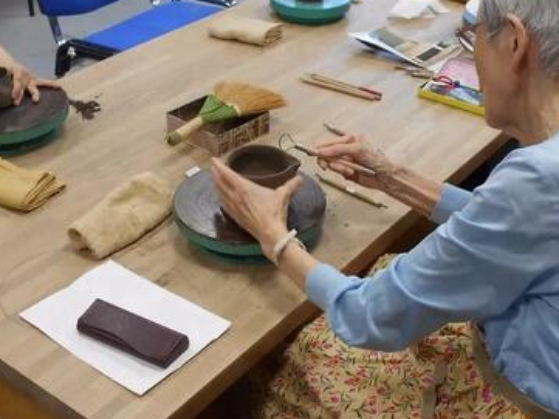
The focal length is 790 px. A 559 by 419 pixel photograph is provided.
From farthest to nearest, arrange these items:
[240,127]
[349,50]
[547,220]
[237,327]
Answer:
[349,50] → [240,127] → [237,327] → [547,220]

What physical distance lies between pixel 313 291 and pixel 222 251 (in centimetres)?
18

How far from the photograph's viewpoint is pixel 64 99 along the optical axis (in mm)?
1652

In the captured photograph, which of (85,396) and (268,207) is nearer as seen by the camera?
(85,396)

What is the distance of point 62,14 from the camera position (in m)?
2.58

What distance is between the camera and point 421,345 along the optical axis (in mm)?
1317

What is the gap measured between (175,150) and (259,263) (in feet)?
1.29

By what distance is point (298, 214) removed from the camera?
4.38 ft

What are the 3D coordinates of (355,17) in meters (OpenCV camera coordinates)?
(0.22, -0.55, 2.23)

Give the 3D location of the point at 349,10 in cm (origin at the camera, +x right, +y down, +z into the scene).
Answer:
(20, -58, 227)

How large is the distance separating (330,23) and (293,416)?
3.94ft

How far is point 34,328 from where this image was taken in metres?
1.16

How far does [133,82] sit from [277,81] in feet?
1.10

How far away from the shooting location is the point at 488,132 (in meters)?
1.68

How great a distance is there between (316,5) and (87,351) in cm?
135

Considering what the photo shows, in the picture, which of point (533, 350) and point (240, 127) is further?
point (240, 127)

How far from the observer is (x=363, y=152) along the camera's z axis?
1419 mm

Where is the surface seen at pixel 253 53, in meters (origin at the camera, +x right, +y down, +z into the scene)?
(-0.07, -0.40, 2.01)

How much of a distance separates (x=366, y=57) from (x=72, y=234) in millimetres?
989

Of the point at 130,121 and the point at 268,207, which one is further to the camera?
the point at 130,121

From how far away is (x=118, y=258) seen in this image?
1300mm

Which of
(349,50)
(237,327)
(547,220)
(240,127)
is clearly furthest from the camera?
(349,50)

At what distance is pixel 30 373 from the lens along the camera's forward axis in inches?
42.9
